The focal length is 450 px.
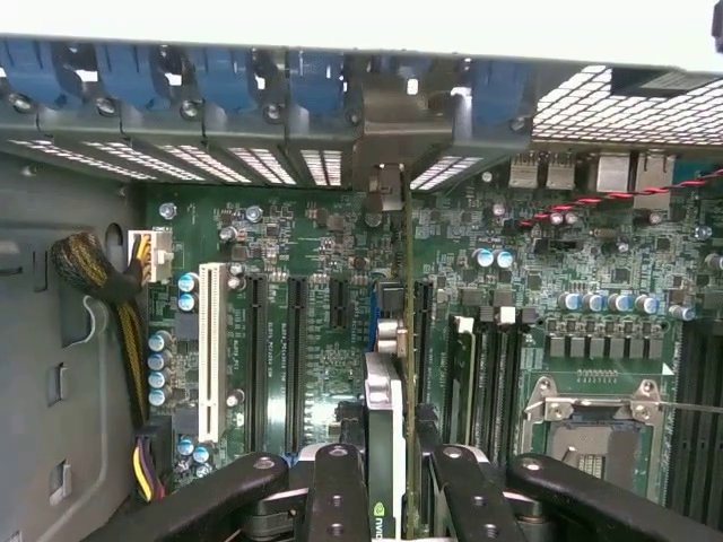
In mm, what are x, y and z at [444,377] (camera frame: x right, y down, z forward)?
(43, 52, 228)

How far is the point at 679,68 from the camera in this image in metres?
0.073

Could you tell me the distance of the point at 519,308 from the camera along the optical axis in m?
0.228

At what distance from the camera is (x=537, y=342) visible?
0.230 metres

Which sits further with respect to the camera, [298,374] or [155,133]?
[298,374]

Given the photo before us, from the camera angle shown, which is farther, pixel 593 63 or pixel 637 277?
pixel 637 277

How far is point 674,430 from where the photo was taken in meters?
0.236

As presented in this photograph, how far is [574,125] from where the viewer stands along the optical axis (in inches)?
6.53

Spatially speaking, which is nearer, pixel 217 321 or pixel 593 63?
pixel 593 63

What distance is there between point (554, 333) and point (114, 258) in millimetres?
218

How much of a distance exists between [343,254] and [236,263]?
0.171 ft

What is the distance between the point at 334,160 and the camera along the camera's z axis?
0.143 m

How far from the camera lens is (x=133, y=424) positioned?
0.222m

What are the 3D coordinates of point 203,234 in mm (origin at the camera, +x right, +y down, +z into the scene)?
(-77, -21, 219)

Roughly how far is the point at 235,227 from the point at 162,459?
117 mm

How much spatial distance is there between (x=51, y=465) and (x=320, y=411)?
11.4 cm

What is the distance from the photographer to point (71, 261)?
150 millimetres

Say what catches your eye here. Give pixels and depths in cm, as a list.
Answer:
- gpu [385,443]: 12.9 cm
- green motherboard [328,225]: 22.1 cm
